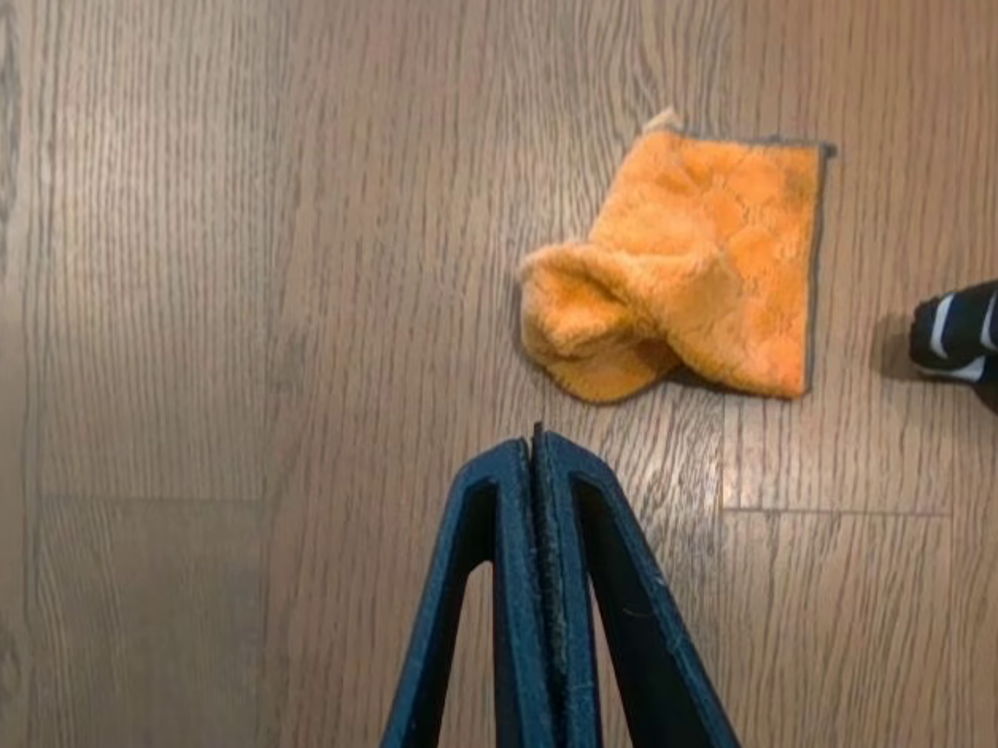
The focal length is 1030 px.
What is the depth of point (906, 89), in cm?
57.7
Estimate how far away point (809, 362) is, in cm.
57.1
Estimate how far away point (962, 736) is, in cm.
56.2
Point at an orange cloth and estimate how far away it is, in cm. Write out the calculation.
Location: (680, 288)
Edges: (660, 377), (677, 131)
Span in pixels = sqrt((677 - 660)**2 + (377 - 131)**2) = 247 px
Physical span ~ 13.3 cm
Depth = focal length * physical span / span in pixels = 1030 * 13.3 / 247 = 55.5 cm
